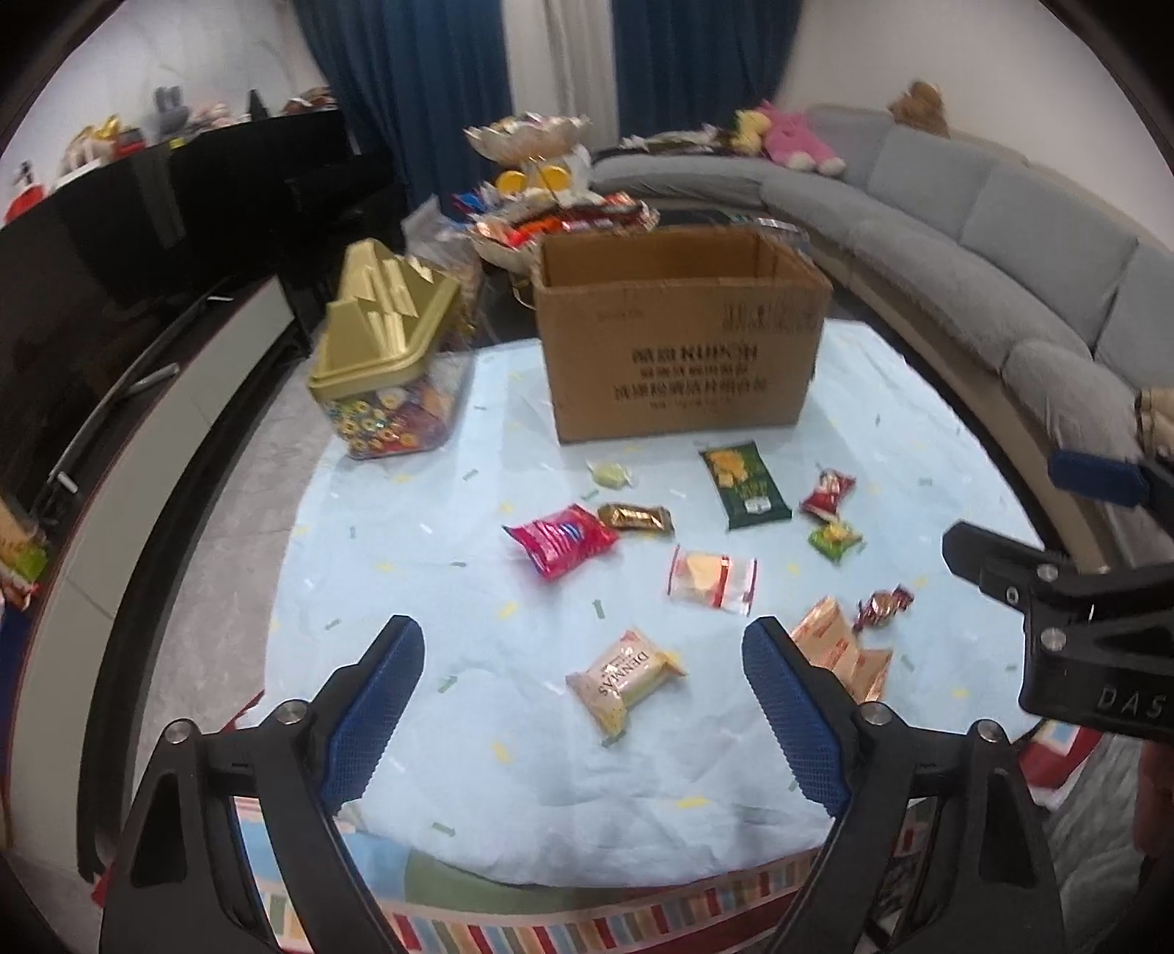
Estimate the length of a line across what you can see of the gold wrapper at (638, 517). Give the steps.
Actual size ≈ 5.5 cm
Edge pixels: (597, 514), (671, 521)
Size in pixels = √((671 − 597)² + (521 − 514)²) = 74 px
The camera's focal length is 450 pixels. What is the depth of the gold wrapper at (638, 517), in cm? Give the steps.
Depth = focal length × actual size ÷ size in pixels = 450 × 5.5 ÷ 74 = 33.4 cm
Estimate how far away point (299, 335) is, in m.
1.457
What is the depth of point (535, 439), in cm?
41.1
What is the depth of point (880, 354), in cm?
46.5
